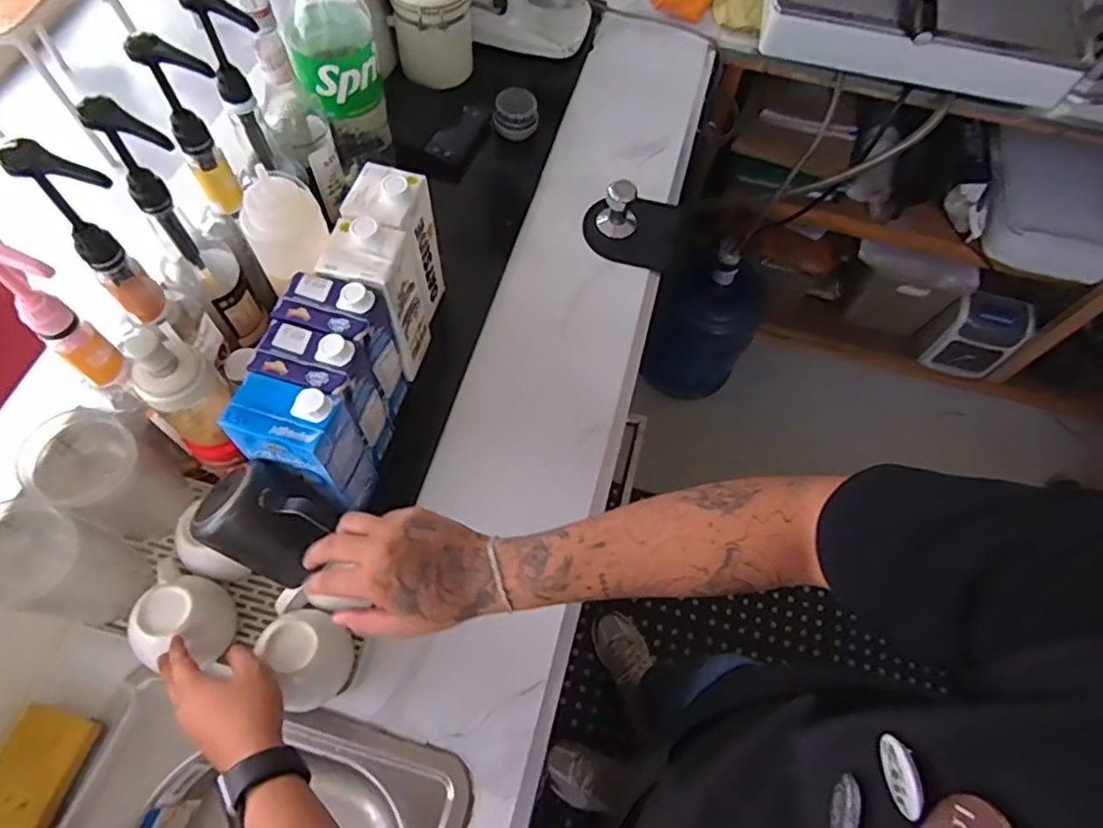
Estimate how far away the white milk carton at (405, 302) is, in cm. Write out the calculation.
Endpoints: (337, 224), (431, 338)
Real span ~ 16.7 cm
Span in pixels = sqrt((431 - 337)**2 + (338 - 224)**2) = 148 px
Focal length ~ 640 px
Distance from the camera = focal length * real span / span in pixels = 640 * 16.7 / 148 = 72.2 cm
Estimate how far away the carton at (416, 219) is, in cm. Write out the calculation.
Endpoints: (352, 184), (445, 288)
Real span ~ 16.5 cm
Span in pixels = sqrt((445 - 352)**2 + (288 - 184)**2) = 140 px
Distance from the camera = focal length * real span / span in pixels = 640 * 16.5 / 140 = 75.4 cm
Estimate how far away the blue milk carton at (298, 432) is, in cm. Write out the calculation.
Endpoints: (229, 403), (377, 478)
Real span ~ 16.8 cm
Span in pixels = sqrt((377 - 229)**2 + (478 - 403)**2) = 166 px
Distance from the camera = focal length * real span / span in pixels = 640 * 16.8 / 166 = 64.8 cm
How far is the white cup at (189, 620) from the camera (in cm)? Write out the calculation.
Endpoints: (208, 579), (153, 671)
Real span ~ 10.6 cm
Span in pixels = sqrt((208 - 153)**2 + (671 - 579)**2) = 107 px
Distance from the camera = focal length * real span / span in pixels = 640 * 10.6 / 107 = 63.4 cm
